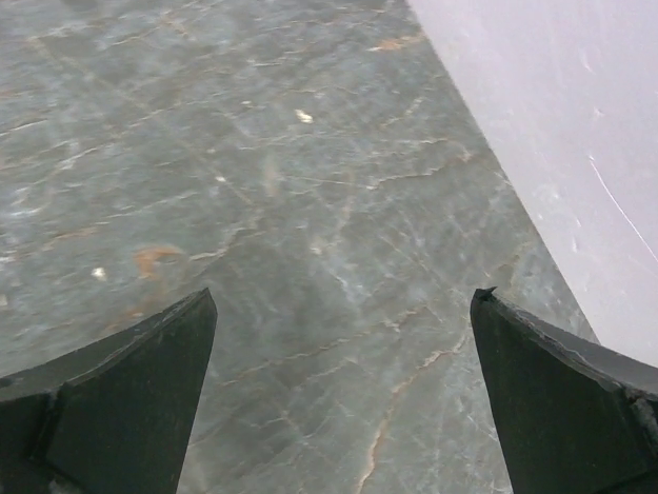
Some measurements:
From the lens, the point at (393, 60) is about 33 centimeters away.
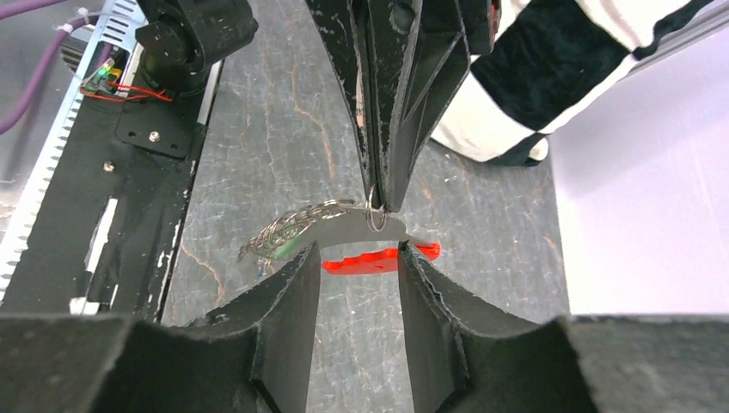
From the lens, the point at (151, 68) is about 38 centimeters away.
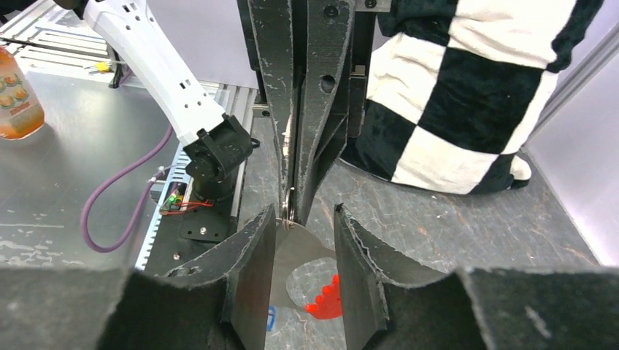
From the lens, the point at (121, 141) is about 57 centimeters away.
